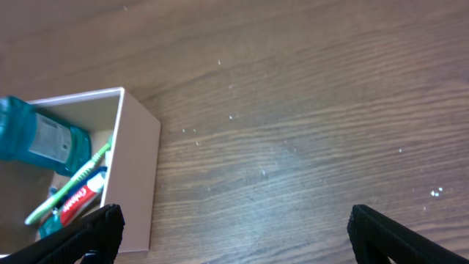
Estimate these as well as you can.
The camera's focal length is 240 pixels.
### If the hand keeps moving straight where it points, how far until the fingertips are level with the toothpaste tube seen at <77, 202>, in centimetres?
17.8 centimetres

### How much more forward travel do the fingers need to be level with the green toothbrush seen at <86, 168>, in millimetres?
228 millimetres

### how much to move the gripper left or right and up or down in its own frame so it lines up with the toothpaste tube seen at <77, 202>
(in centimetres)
Left 21.2 centimetres / down 15.1 centimetres

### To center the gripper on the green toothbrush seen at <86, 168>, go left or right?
Left

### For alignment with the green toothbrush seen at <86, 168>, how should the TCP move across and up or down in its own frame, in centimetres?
Left 22.2 centimetres / down 12.8 centimetres

